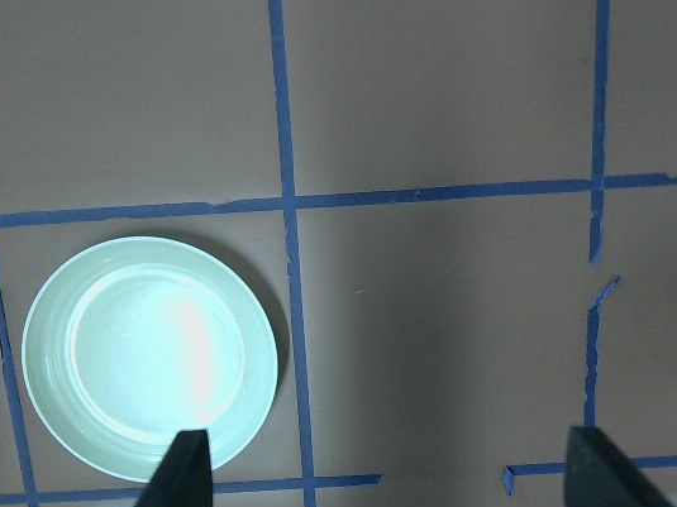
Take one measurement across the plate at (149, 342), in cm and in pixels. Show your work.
Physical size ≈ 19.7 cm
Edge pixels: (25, 379), (272, 334)
Apparent size = √((272 - 25)² + (379 - 334)²) = 251 px
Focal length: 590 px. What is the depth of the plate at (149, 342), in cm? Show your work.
Distance from the camera = focal length × physical size / apparent size = 590 × 19.7 / 251 = 46.3 cm
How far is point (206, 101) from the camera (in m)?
0.443
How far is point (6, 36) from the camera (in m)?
0.433
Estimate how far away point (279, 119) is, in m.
0.446
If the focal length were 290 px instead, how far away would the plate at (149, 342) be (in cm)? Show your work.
Distance from the camera = focal length × physical size / apparent size = 290 × 19.7 / 251 = 22.8 cm
